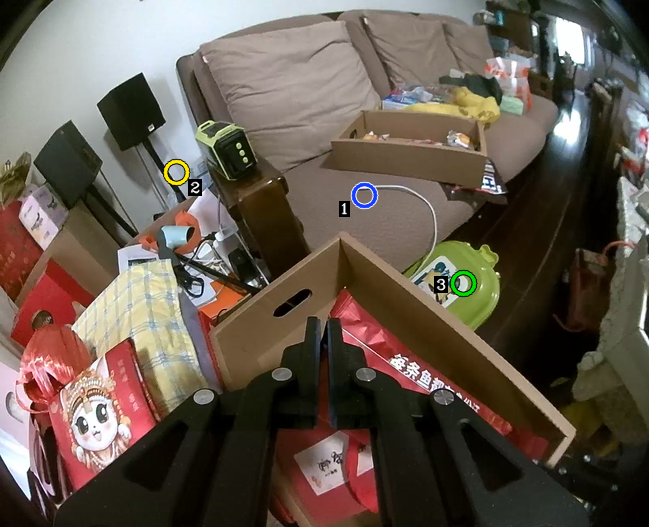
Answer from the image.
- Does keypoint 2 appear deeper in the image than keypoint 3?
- Yep.
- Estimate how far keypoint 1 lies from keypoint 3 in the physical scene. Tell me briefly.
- Straight-line distance, keypoint 3 to keypoint 1: 28.2 cm.
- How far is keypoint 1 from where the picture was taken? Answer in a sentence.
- Relative to the camera, keypoint 1 sits at a depth of 53.4 cm.
